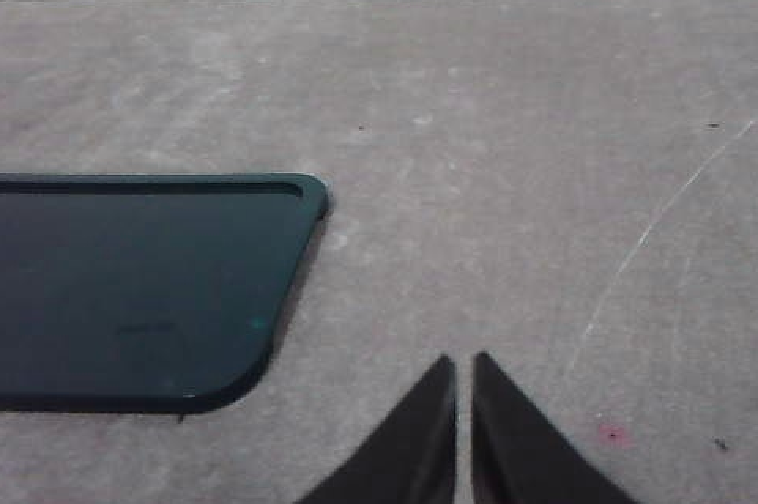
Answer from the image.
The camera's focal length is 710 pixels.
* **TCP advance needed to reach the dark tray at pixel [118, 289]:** 184 millimetres.
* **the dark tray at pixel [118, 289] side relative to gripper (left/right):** Left.
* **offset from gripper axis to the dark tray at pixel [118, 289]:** Left 155 millimetres, down 79 millimetres.
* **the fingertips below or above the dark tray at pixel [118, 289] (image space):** Below.
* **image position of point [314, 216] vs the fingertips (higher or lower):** Higher.
